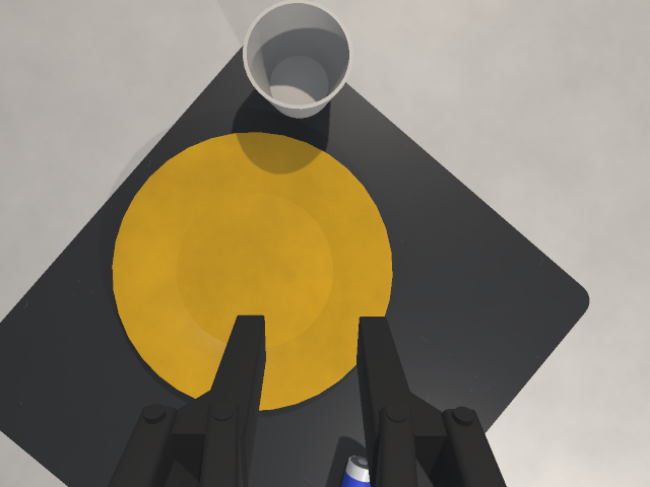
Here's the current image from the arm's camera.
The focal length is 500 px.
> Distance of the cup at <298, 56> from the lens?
48.1 cm
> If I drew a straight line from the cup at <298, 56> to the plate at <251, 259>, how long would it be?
19.9 cm
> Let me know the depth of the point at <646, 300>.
49.5 cm
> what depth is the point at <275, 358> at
47.3 cm
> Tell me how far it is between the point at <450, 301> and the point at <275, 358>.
17.6 cm
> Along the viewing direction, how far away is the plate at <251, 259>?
47.7 cm
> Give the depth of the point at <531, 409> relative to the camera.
49.0 cm
